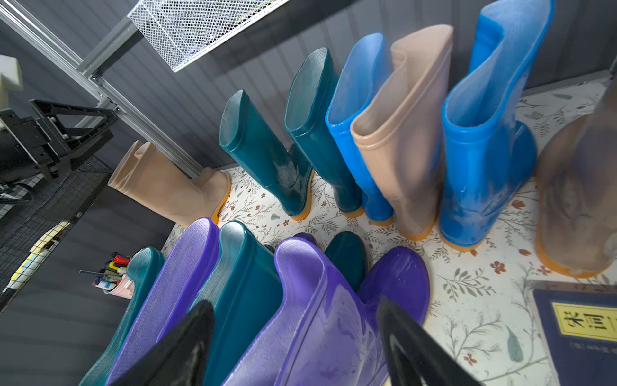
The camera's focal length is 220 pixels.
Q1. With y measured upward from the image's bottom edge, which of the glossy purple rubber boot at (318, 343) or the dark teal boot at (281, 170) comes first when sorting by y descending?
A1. the dark teal boot

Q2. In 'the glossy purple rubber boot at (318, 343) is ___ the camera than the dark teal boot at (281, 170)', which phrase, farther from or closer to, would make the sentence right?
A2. closer to

